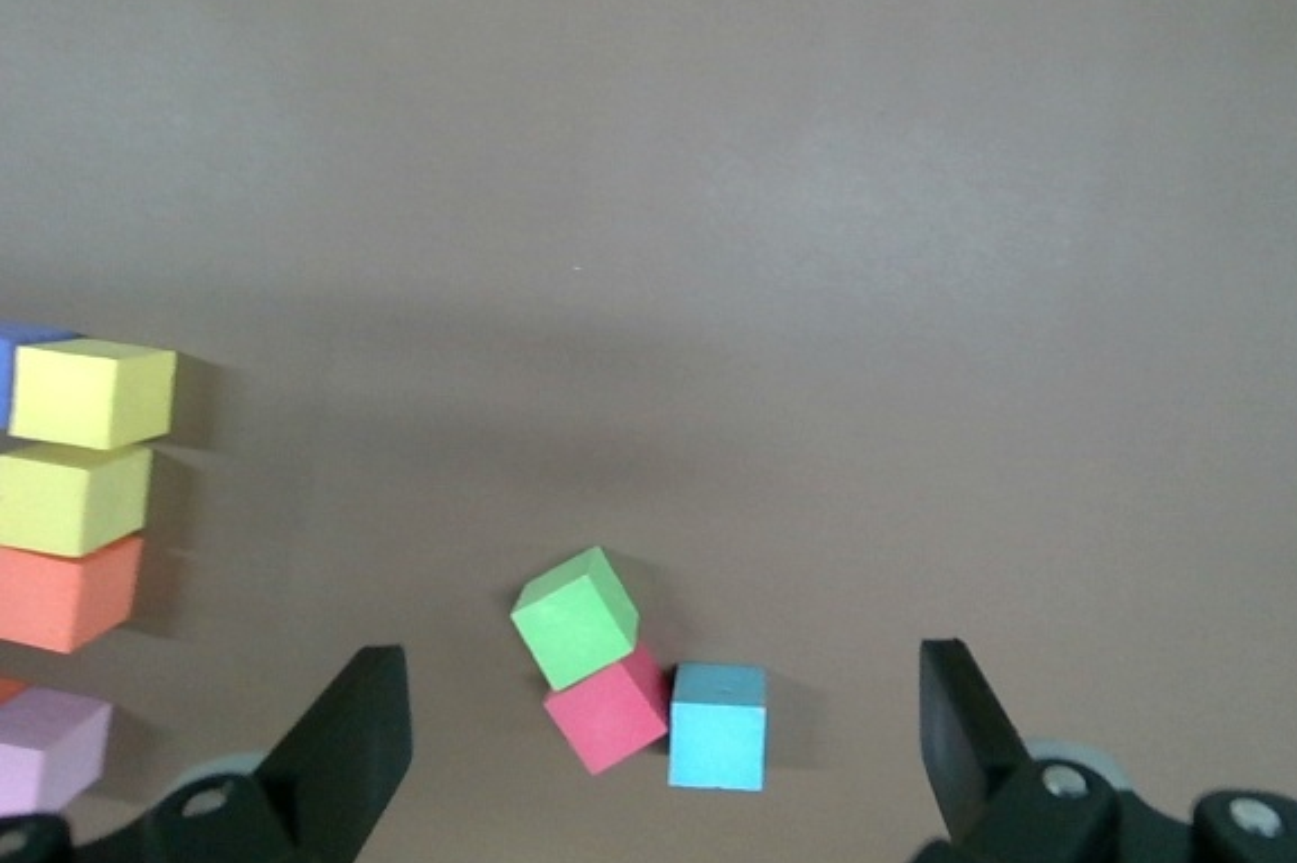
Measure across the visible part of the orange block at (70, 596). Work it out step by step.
Real span ≈ 6.2 cm
Opposite edges: (70, 558), (70, 650)
Span in the image = 650 - 558 = 92 px
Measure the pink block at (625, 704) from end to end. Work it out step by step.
Real span ≈ 7.6 cm
Opposite edges: (567, 737), (667, 681)
Span in the image = sqrt((667 - 567)^2 + (737 - 681)^2) = 115 px
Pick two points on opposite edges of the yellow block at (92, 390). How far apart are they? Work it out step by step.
Real span ≈ 7.2 cm
Opposite edges: (87, 445), (98, 340)
Span in the image = sqrt((98 - 87)^2 + (445 - 340)^2) = 106 px
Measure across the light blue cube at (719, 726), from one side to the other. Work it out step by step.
Real span ≈ 6.3 cm
Opposite edges: (670, 725), (764, 728)
Span in the image = sqrt((764 - 670)^2 + (728 - 725)^2) = 94 px
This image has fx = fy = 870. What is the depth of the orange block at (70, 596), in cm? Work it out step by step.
Distance = focal length * real span / span in the image = 870 * 6.2 / 92 = 58.6 cm
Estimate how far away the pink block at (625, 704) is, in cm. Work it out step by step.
Distance = focal length * real span / span in the image = 870 * 7.6 / 115 = 57.5 cm
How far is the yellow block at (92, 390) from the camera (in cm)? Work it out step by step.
Distance = focal length * real span / span in the image = 870 * 7.2 / 106 = 59.1 cm
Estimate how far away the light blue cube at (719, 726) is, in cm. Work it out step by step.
Distance = focal length * real span / span in the image = 870 * 6.3 / 94 = 58.3 cm
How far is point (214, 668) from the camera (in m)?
0.629
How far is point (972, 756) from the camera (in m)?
0.117
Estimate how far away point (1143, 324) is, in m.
0.603
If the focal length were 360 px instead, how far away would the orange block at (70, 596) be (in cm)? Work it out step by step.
Distance = focal length * real span / span in the image = 360 * 6.2 / 92 = 24.3 cm
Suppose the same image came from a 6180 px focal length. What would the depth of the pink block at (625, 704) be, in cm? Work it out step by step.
Distance = focal length * real span / span in the image = 6180 * 7.6 / 115 = 408.4 cm
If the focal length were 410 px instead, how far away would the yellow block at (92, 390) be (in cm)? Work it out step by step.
Distance = focal length * real span / span in the image = 410 * 7.2 / 106 = 27.8 cm
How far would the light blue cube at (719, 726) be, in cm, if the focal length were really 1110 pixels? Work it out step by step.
Distance = focal length * real span / span in the image = 1110 * 6.3 / 94 = 74.4 cm
